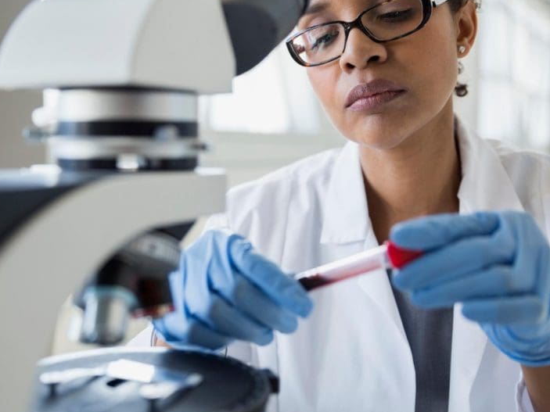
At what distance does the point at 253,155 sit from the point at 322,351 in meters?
1.68

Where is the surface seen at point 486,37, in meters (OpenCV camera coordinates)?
(1.61, -1.29, 4.74)

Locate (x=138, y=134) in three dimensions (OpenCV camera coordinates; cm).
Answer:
(-11, -6, 47)

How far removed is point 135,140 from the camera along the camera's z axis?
0.47 m

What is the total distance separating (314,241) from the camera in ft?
3.97

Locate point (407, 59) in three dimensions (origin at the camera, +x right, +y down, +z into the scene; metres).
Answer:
(0.22, -0.25, 1.05)

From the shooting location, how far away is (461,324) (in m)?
1.05

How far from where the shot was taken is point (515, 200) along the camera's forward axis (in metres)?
1.16

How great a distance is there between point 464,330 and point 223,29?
0.73 metres

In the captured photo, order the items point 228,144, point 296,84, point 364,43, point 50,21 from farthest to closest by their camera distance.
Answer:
point 296,84, point 228,144, point 364,43, point 50,21

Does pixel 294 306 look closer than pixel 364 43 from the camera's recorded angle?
Yes

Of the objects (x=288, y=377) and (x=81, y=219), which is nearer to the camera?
(x=81, y=219)

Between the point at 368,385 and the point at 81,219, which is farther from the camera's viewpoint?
the point at 368,385

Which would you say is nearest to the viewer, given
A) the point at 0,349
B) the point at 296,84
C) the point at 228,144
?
the point at 0,349

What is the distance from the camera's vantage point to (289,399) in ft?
3.63

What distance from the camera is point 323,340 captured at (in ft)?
3.66

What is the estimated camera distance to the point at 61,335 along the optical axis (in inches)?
65.3

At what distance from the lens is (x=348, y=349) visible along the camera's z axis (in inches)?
42.9

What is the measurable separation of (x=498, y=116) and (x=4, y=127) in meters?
5.77

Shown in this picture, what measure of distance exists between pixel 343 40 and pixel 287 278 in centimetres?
51

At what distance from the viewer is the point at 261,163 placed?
9.04ft

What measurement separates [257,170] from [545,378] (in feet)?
6.43

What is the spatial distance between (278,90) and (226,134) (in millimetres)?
1224
